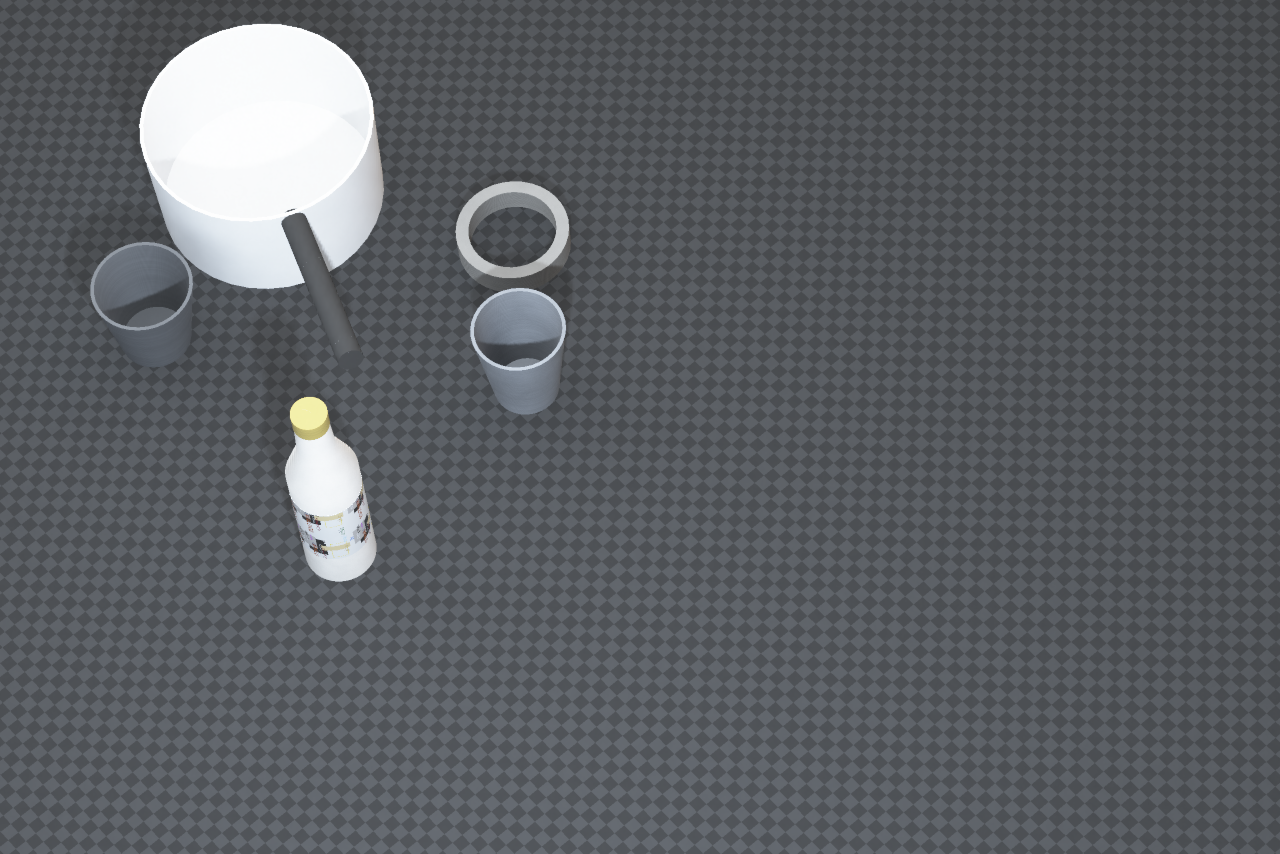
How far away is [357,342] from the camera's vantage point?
150.85 inches

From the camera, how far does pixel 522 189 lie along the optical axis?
402.9 cm

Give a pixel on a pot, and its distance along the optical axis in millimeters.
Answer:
(267, 163), 4080 millimeters

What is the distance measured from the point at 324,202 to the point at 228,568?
1.048 feet

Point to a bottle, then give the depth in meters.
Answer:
(328, 496), 3.755 meters

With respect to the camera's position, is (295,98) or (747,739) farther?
(295,98)

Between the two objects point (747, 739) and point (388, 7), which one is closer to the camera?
point (747, 739)

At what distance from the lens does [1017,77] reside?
4086 millimetres

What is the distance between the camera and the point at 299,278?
13.172ft

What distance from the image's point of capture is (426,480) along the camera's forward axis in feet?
12.864

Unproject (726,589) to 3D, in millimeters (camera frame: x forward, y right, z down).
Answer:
(3855, 71, 134)

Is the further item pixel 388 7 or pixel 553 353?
pixel 388 7

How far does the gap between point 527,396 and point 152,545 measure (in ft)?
1.107

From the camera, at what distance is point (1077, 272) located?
3986mm

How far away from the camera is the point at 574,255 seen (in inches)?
158.33

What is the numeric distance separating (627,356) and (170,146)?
450mm

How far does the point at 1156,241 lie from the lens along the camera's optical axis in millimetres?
3996

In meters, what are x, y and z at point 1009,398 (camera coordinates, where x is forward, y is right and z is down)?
(3.929, 0.311, -0.024)

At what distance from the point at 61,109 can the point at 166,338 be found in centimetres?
29.8
